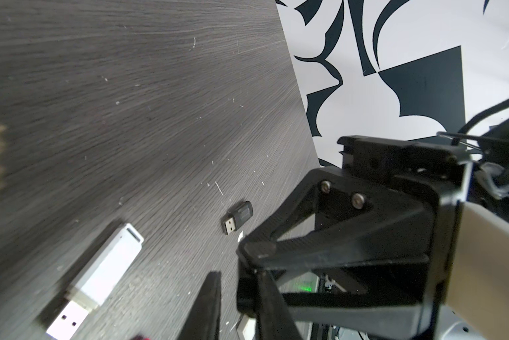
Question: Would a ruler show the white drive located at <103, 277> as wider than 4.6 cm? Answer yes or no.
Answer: No.

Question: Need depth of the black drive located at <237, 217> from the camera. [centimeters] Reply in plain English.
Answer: Its depth is about 22.9 cm.

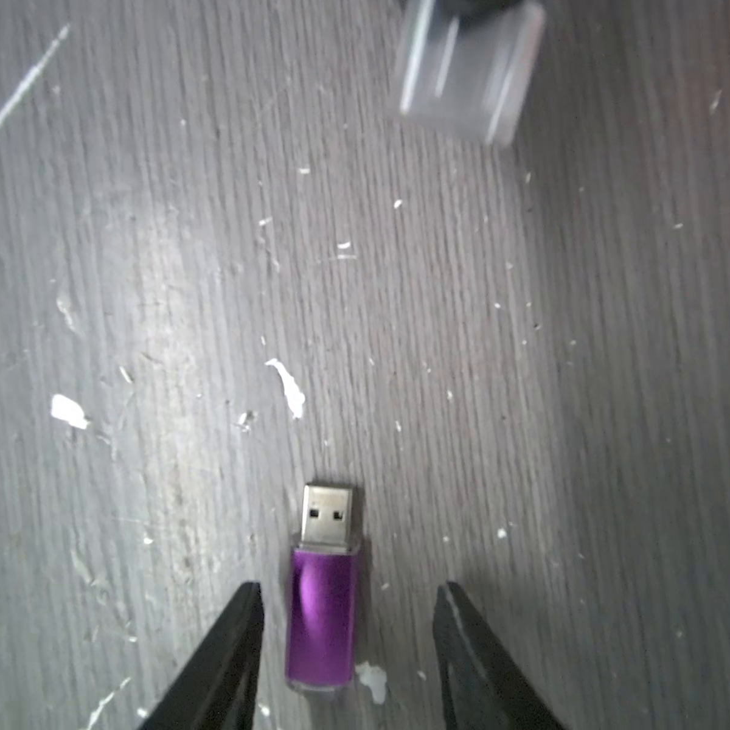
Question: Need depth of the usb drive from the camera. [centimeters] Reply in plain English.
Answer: Its depth is about 9.9 cm.

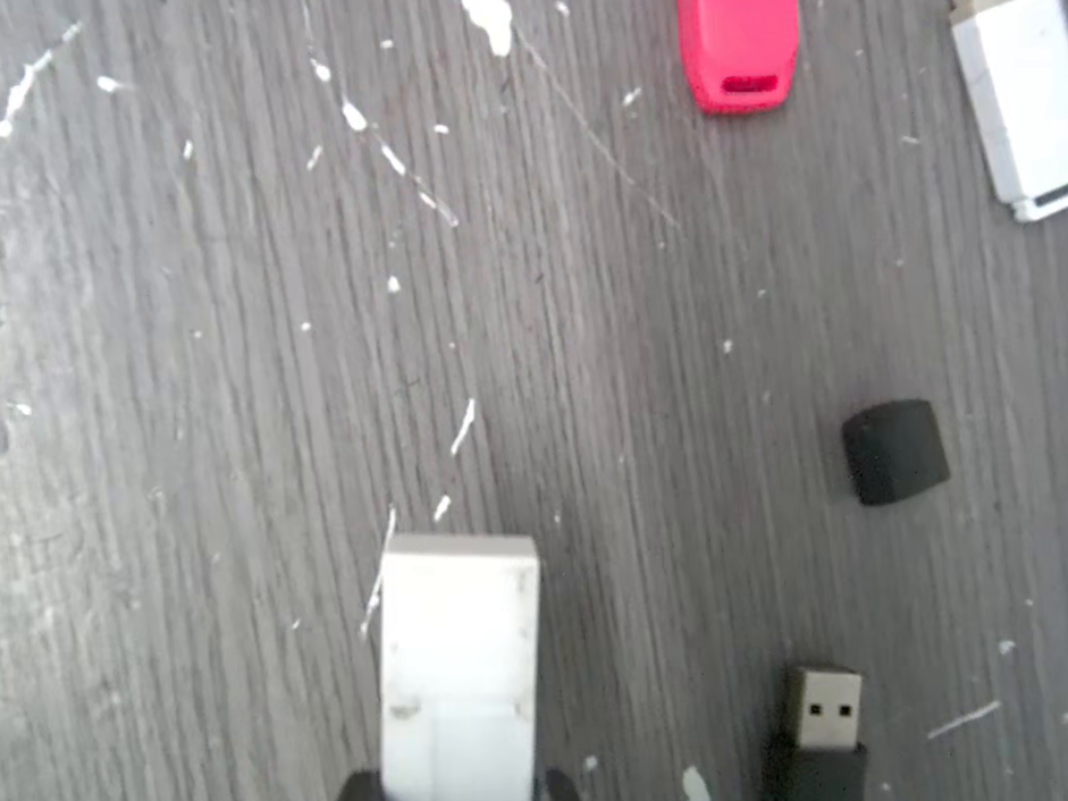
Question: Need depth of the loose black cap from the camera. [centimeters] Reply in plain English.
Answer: Its depth is about 13.7 cm.

